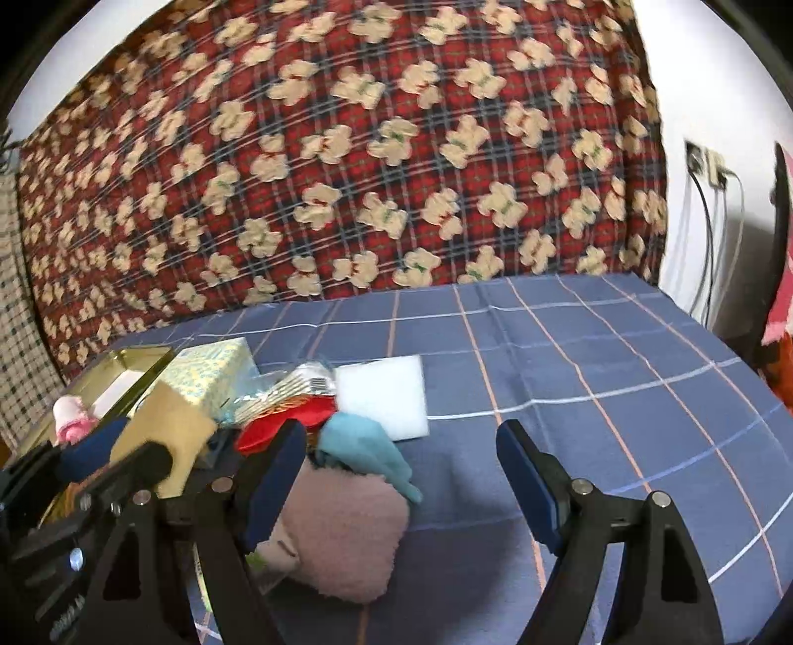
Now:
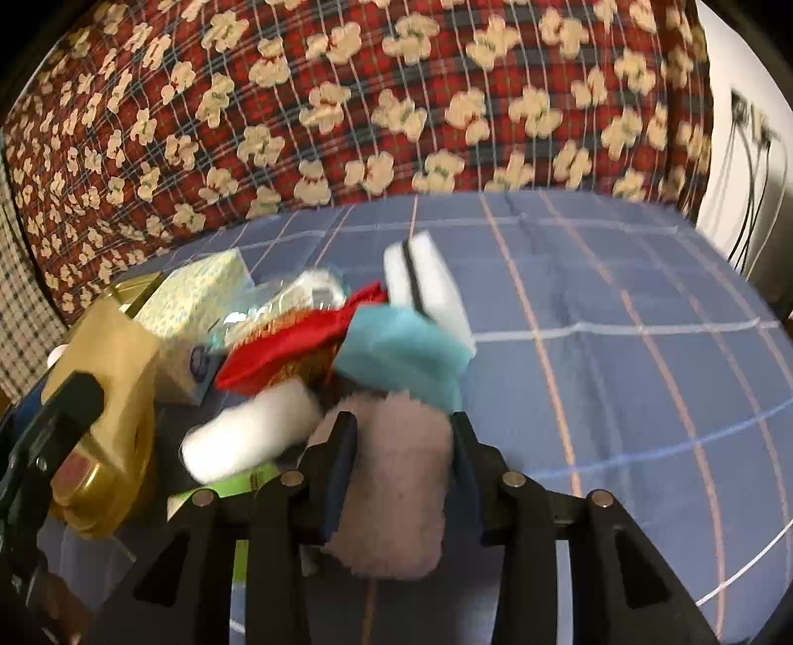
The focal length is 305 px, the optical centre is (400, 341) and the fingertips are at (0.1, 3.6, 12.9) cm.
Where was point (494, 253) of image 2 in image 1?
[464, 343]
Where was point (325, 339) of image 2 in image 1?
[322, 421]
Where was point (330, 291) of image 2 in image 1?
[325, 381]
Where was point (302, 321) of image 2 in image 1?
[304, 405]
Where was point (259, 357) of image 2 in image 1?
[269, 433]
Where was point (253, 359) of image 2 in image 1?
[263, 433]
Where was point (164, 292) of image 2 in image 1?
[177, 368]
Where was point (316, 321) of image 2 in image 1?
[315, 406]
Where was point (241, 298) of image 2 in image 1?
[248, 381]
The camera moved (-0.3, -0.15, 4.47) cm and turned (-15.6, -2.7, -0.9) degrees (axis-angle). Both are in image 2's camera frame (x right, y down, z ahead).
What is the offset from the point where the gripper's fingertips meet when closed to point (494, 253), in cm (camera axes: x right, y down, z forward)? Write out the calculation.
Same point in image 1: (464, 343)
Lens distortion: too large to triangulate
Depth by eye ≈ 25.9 cm
Right of the camera ≈ 8.5 cm
Down from the camera ≈ -8.0 cm
Offset = (right, down, depth) − fingertips = (8.5, -8.0, 25.9) − (0.1, 3.6, 12.9) = (8.4, -11.6, 13.0) cm
Would the fingertips close on that exact spot? no
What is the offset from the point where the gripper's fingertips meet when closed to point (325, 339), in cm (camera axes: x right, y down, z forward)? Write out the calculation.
Same point in image 1: (322, 421)
Lens distortion: too large to triangulate
Depth by eye ≈ 15.2 cm
Right of the camera = (x − centre x) × depth ÷ focal length = (325 − 400) × 15.2 ÷ 305 = -3.7 cm
Down from the camera = (y − centre y) × depth ÷ focal length = (339 − 341) × 15.2 ÷ 305 = -0.1 cm
Offset = (right, down, depth) − fingertips = (-3.7, -0.1, 15.2) − (0.1, 3.6, 12.9) = (-3.8, -3.7, 2.3) cm
Would the fingertips close on that exact spot? no
